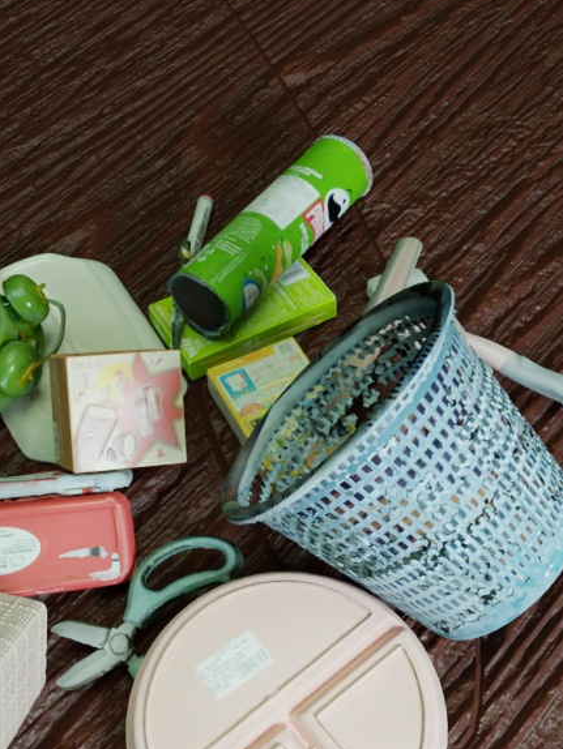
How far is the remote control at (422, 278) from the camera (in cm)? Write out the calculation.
Edges: (370, 277), (505, 358)
Real size parallel to the image plane ~ 14.5 cm
Apparent size = sqrt((505 - 370)**2 + (358 - 277)**2) = 157 px
Focal length ~ 1200 px
Depth = focal length * real size / apparent size = 1200 * 14.5 / 157 = 110.8 cm
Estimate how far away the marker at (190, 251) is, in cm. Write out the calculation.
Edges: (209, 195), (172, 294)
Real size parallel to the image plane ~ 10.4 cm
Apparent size = sqrt((209 - 172)**2 + (294 - 195)**2) = 106 px
Depth = focal length * real size / apparent size = 1200 * 10.4 / 106 = 117.7 cm
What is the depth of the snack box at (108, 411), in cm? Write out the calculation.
Edges: (52, 411), (184, 411)
Real size parallel to the image plane ~ 10.8 cm
Apparent size = 184 - 52 = 132 px
Depth = focal length * real size / apparent size = 1200 * 10.8 / 132 = 98.2 cm
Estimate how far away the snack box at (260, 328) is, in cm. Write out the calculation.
Edges: (165, 343), (317, 274)
Real size parallel to the image plane ~ 15.6 cm
Apparent size = sqrt((317 - 165)**2 + (343 - 274)**2) = 167 px
Depth = focal length * real size / apparent size = 1200 * 15.6 / 167 = 112.1 cm
